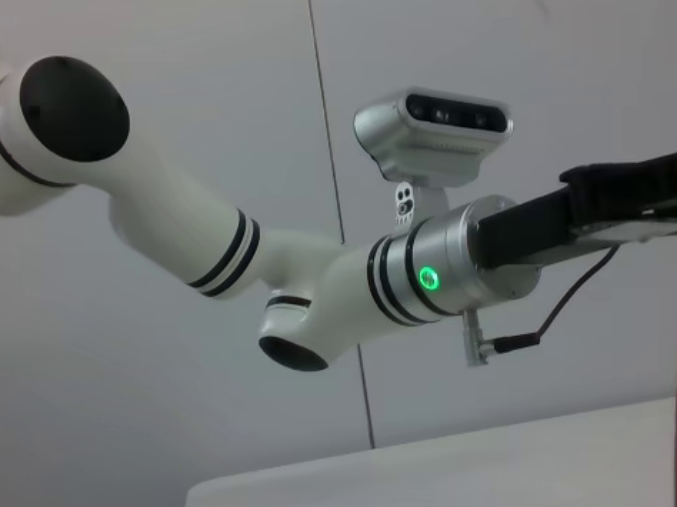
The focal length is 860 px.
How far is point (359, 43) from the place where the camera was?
87.0cm

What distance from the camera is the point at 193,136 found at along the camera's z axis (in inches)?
33.69

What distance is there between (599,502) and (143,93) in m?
0.552

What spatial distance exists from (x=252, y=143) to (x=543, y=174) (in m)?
0.304

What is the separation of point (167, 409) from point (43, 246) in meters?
0.202

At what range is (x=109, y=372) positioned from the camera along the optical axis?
0.865 m

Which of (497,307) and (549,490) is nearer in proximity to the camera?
(549,490)

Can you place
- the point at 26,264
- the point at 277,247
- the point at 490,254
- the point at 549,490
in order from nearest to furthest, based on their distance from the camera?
the point at 490,254
the point at 277,247
the point at 549,490
the point at 26,264

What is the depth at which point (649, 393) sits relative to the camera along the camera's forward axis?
3.053ft

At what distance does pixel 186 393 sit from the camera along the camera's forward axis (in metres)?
0.874

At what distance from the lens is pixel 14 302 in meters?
0.851

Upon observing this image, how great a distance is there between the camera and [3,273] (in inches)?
33.42

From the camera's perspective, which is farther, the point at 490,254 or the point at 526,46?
the point at 526,46

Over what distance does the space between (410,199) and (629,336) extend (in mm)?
516

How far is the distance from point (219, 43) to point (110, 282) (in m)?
0.258

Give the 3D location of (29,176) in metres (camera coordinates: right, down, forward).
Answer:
(-0.168, -0.042, 0.476)

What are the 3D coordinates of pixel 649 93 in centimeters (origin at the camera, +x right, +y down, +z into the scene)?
(32.5, -16.7, 91.1)

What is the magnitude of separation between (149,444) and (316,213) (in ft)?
0.943

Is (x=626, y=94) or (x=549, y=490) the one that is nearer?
(x=549, y=490)

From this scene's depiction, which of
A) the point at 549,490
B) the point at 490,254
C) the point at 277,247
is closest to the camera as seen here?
the point at 490,254

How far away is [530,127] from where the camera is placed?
2.950 ft

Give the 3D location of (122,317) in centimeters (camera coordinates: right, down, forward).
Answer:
(-21.5, 6.4, 86.3)

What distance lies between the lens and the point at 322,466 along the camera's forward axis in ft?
2.774
